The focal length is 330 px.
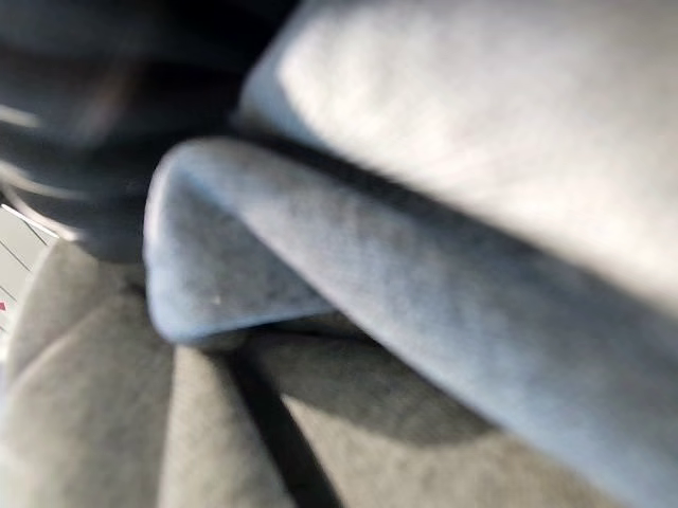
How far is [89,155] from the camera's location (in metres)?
0.062

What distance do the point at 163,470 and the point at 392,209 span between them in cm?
5.5

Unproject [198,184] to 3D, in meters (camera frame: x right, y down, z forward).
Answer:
(-0.021, -0.015, 0.057)

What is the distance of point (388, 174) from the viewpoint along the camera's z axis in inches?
1.82

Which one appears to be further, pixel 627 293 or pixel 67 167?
pixel 67 167

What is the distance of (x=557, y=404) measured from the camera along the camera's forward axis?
0.123 feet

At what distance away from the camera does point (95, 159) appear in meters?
0.063

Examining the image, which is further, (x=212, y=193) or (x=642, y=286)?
(x=212, y=193)

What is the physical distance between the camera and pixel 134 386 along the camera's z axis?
2.53 inches

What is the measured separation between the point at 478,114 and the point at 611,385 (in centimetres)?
4.0

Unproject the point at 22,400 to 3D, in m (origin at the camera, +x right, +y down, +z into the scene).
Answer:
(-0.056, 0.025, 0.063)

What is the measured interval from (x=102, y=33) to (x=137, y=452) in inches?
2.72

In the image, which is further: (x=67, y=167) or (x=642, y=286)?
(x=67, y=167)

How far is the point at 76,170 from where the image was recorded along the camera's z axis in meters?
0.064

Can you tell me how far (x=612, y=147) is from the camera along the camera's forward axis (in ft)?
0.147

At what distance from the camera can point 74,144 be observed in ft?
0.198

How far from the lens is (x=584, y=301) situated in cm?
3.8

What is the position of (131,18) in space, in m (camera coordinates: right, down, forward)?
(-0.035, -0.046, 0.061)
